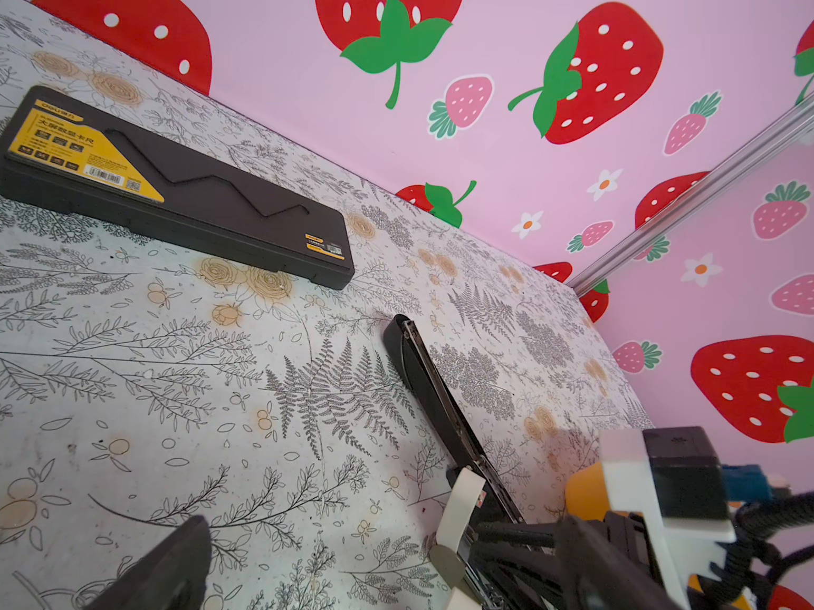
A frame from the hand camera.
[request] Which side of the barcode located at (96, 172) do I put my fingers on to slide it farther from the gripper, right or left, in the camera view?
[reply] right
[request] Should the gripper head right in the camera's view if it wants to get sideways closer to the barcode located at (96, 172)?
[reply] no
